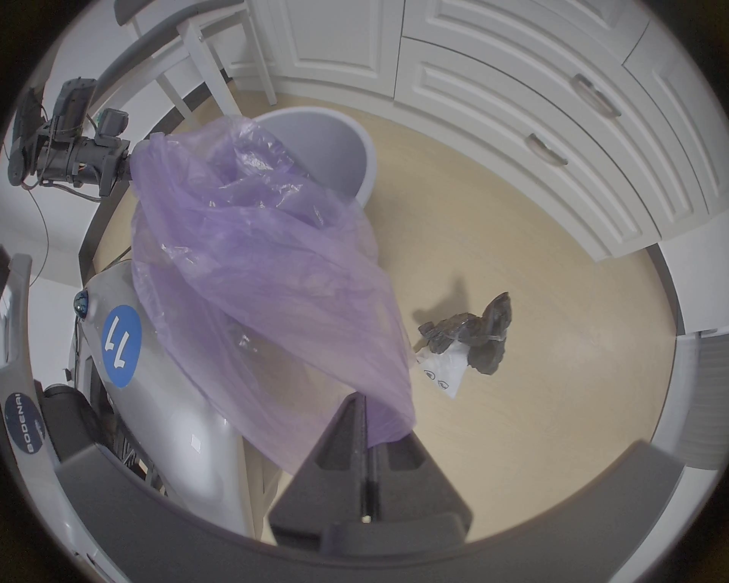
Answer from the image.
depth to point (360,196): 161 mm
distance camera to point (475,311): 386 mm
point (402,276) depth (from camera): 399 mm
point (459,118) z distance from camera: 359 mm
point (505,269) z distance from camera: 401 mm
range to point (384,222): 419 mm
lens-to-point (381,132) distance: 470 mm
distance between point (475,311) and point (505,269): 134 mm
